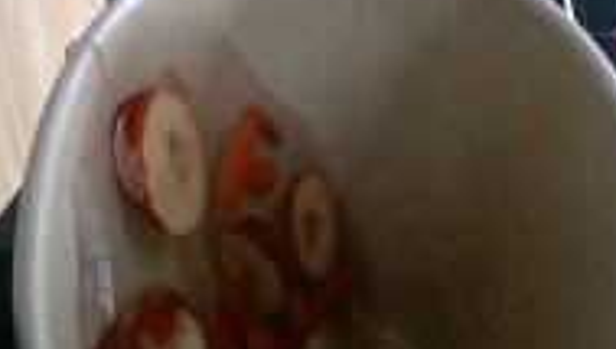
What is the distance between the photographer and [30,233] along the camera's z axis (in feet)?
0.23

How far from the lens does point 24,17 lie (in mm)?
395

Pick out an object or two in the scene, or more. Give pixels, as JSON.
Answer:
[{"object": "cup", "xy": [223, 229]}]

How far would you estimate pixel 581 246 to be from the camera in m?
0.09

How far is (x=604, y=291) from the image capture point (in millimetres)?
86

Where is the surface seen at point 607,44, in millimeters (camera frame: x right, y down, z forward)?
(701, -309, 1697)

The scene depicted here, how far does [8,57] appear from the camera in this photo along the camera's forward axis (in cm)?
37.9

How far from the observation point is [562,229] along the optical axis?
93 millimetres

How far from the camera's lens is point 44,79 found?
40.3 cm

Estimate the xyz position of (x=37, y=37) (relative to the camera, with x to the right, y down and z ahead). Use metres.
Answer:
(-0.160, -0.081, 0.403)

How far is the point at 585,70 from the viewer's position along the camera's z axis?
0.09m
